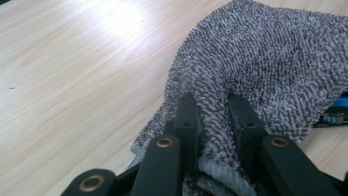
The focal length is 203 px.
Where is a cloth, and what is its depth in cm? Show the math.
Pixel: (274, 61)
Edges: (188, 36), (305, 136)
Size in pixels = √((305 − 188)² + (136 − 36)²) = 154 px
True size ≈ 9.1 cm
Depth = focal length × true size / size in pixels = 203 × 9.1 / 154 = 12.0 cm
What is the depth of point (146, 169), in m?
0.057
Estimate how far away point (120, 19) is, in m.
0.205
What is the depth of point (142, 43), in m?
0.187
